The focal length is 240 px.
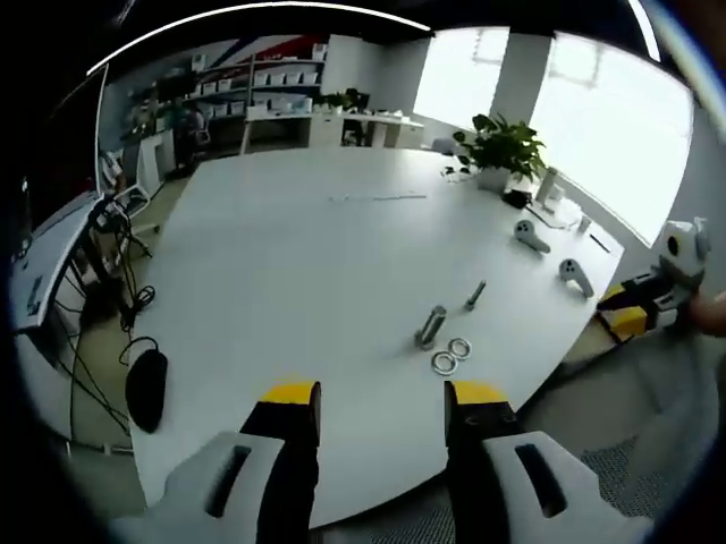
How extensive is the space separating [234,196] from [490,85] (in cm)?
342.2

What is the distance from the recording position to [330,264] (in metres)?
0.41

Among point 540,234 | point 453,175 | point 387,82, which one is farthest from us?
point 387,82

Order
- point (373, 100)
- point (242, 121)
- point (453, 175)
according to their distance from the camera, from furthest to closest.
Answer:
point (373, 100), point (242, 121), point (453, 175)

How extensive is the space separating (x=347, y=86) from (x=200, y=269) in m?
5.62

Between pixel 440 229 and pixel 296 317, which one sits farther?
pixel 440 229

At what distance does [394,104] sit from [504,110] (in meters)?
2.75

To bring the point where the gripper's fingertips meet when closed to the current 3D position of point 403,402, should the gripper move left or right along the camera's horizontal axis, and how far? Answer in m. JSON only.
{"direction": "right", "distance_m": 0.031}

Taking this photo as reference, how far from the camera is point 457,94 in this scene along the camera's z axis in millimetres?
2708

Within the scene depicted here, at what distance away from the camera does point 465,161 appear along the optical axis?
84.8cm

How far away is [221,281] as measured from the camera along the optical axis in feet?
1.09

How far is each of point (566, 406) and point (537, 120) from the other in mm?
2926

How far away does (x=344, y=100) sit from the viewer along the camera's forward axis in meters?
2.70

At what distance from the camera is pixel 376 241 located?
1.562 feet

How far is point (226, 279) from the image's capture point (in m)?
0.34

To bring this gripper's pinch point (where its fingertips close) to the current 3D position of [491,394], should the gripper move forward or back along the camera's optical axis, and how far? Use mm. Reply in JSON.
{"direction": "back", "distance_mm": 40}

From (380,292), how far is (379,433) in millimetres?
212

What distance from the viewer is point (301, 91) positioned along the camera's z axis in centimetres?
382.6

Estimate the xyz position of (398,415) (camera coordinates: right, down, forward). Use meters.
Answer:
(0.022, 0.155, 0.238)

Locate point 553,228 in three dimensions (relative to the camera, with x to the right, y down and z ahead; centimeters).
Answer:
(72.5, -20.3, 79.6)

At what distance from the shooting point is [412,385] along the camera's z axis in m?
0.27

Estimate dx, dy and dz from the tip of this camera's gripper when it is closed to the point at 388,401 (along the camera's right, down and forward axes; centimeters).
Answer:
(1.3, 9.2, 12.5)

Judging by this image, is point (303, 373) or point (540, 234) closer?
point (303, 373)

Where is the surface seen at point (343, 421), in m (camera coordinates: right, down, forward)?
(-0.039, 0.155, 0.224)

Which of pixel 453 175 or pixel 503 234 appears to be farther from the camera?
pixel 453 175

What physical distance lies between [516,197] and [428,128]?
3415mm

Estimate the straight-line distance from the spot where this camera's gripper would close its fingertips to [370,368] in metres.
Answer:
0.17
